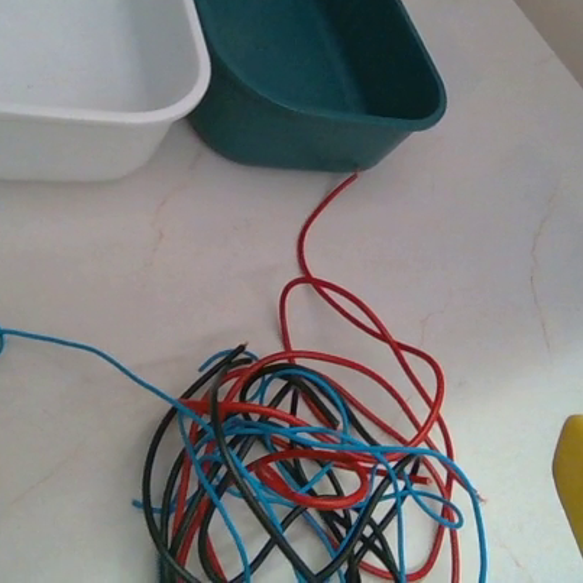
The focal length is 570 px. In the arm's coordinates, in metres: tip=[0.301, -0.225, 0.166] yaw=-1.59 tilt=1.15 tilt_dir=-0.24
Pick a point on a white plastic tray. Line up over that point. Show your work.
White plastic tray: pixel (0, 32)
Spot straight below the gripper: (84, 561)
Error right in the image ≈ -0.094 m
Error up in the image ≈ 0.246 m
Image right, in the arm's axes = (cos(yaw), sin(yaw)) = (cos(-1.59), sin(-1.59)) = (-0.019, -1.000)
Image up, in the arm's axes = (-sin(yaw), cos(yaw)) = (1.000, -0.019)
Move = error right · image right + error up · image up = -0.094 · (-0.019, -1.000) + 0.246 · (1.000, -0.019) = (0.248, 0.089) m
New position = tip + move = (0.301, -0.225) + (0.248, 0.089) = (0.549, -0.136) m
Length of the move = √(0.248² + 0.089²) = 0.263 m
Lined up before moving (within 0.02 m)? 0.263 ≥ 0.02, so no
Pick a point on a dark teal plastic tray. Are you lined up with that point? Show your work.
Dark teal plastic tray: pixel (324, 80)
Spot straight below the gripper: (84, 561)
Error right in the image ≈ 0.114 m
Error up in the image ≈ 0.313 m
Image right, in the arm's axes = (cos(yaw), sin(yaw)) = (cos(-1.59), sin(-1.59)) = (-0.019, -1.000)
Image up, in the arm's axes = (-sin(yaw), cos(yaw)) = (1.000, -0.019)
Move = error right · image right + error up · image up = 0.114 · (-0.019, -1.000) + 0.313 · (1.000, -0.019) = (0.311, -0.120) m
New position = tip + move = (0.301, -0.225) + (0.311, -0.120) = (0.612, -0.345) m
Length of the move = √(0.311² + (-0.120)²) = 0.333 m
Lined up (within 0.02 m)? 0.333 ≥ 0.02, so no
